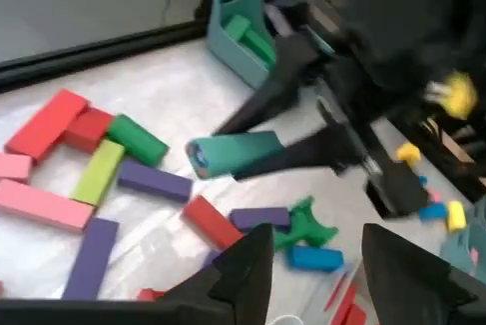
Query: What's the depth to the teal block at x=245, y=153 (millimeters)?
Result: 207
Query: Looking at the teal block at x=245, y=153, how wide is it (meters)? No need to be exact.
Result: 0.02
